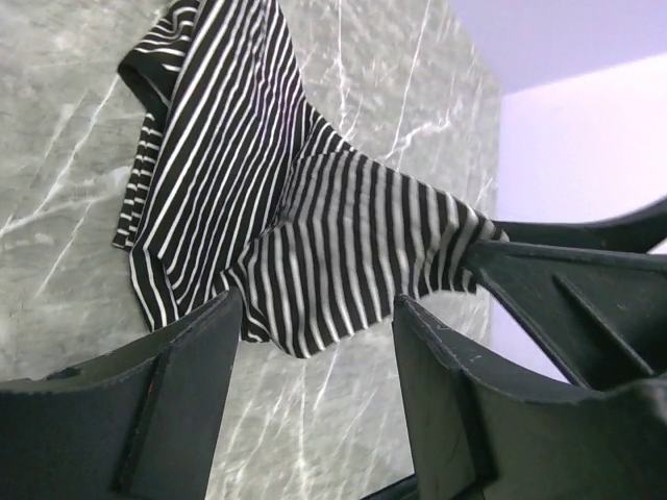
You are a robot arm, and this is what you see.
camera depth of the surface at 25,301 ... 8.3in
lens-to-surface at 50,139 distance ... 8.7in
the surface at 121,423 depth (from camera) ... 2.7in
camera-nearest of the surface at 384,42 and the surface at 246,154 ... the surface at 246,154
the surface at 140,243 camera depth ... 9.9in
the surface at 338,291 distance from lens ... 9.0in
d(the surface at 246,154, the surface at 338,291) ... 5.6in
